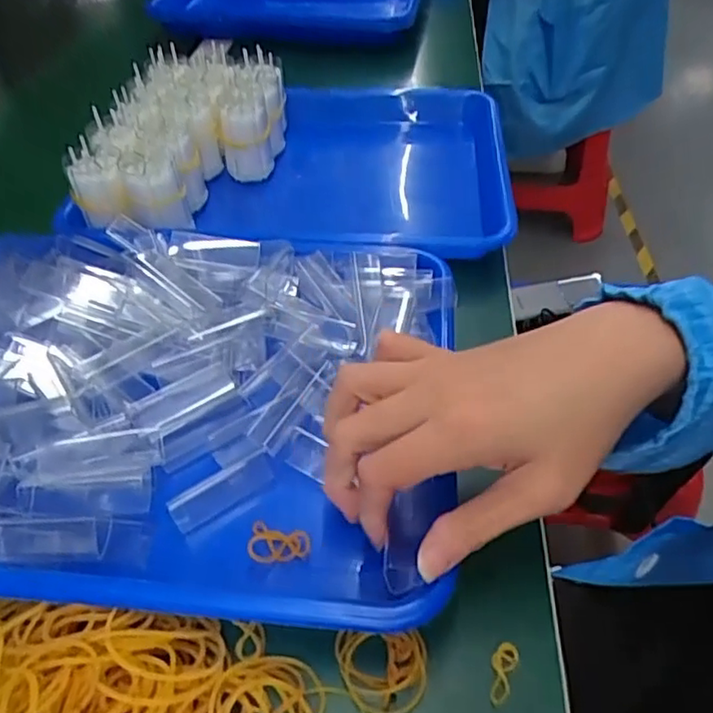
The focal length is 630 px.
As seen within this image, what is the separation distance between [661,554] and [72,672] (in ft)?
1.061

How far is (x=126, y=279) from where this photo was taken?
0.363 m

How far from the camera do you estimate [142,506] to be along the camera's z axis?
286mm

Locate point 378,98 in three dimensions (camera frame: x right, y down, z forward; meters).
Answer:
(0.019, -0.233, 0.566)

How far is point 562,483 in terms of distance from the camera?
0.244 metres

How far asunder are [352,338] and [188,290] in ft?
0.325

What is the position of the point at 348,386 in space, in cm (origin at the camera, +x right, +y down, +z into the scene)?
(-0.3, 1.3, 27.4)

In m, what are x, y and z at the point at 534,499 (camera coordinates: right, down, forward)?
(0.069, 0.056, 0.245)

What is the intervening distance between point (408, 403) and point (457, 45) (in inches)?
31.55

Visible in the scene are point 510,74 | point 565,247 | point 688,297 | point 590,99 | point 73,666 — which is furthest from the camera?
point 565,247

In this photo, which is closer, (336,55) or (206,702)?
(206,702)

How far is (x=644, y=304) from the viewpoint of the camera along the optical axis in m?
0.264

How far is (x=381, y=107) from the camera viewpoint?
0.570 m

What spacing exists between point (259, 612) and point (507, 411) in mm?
124

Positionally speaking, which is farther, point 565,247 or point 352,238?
point 565,247

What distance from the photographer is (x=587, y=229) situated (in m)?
1.694

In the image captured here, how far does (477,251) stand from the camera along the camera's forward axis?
0.427 meters

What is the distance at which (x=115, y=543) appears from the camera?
280mm

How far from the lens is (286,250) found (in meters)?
0.396

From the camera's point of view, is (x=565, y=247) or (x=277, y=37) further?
(x=565, y=247)

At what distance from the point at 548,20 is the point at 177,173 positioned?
108.1 centimetres

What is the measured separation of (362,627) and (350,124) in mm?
465

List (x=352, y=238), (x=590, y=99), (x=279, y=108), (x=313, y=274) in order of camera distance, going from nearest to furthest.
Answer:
(x=313, y=274)
(x=352, y=238)
(x=279, y=108)
(x=590, y=99)
